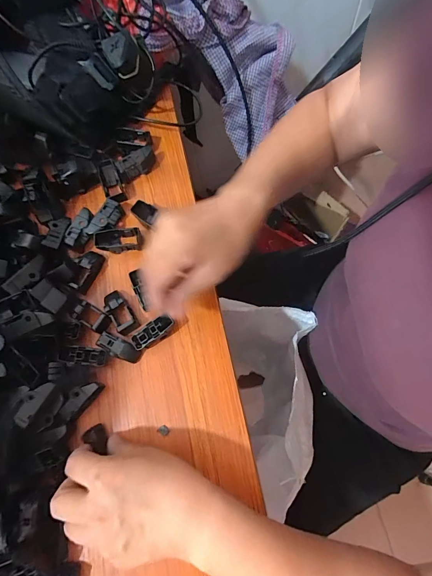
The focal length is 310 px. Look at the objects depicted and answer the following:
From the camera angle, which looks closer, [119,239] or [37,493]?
[37,493]

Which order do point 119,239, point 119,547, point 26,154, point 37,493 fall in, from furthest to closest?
point 26,154 > point 119,239 > point 37,493 > point 119,547

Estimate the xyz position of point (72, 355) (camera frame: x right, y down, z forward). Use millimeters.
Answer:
(-143, 69, 305)

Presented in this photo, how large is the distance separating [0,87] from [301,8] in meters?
0.689

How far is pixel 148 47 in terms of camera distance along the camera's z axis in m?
0.429

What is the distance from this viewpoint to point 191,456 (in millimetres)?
279

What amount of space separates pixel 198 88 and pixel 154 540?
0.713 meters

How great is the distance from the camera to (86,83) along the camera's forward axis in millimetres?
369

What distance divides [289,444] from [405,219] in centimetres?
27.0

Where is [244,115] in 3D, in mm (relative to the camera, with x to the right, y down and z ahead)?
(48, -287, 534)

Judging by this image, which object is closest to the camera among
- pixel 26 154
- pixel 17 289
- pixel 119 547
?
pixel 119 547

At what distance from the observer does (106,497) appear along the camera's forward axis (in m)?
0.209

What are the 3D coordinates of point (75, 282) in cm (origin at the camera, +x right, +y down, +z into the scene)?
(-15.3, -0.5, 33.9)

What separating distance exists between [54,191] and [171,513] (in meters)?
0.360

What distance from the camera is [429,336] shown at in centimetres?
20.7

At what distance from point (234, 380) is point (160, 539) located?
139mm

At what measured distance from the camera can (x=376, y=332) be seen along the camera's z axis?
0.252 m

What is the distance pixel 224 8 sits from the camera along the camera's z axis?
460mm

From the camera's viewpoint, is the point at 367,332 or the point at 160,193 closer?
the point at 367,332

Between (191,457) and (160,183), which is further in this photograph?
(160,183)

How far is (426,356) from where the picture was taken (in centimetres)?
20.8

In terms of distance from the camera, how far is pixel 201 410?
0.956 ft
